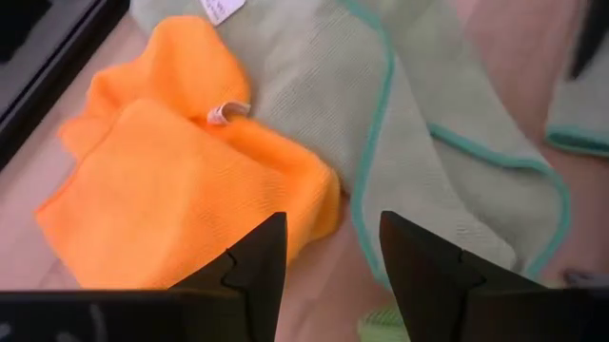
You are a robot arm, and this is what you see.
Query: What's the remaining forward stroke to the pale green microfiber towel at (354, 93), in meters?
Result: 0.10
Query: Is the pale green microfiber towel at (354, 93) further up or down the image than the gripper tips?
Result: up
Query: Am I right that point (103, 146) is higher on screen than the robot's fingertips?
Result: yes
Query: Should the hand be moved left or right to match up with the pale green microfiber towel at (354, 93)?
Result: right
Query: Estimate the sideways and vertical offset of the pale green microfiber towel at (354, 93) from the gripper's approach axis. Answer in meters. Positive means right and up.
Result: (0.02, 0.04)
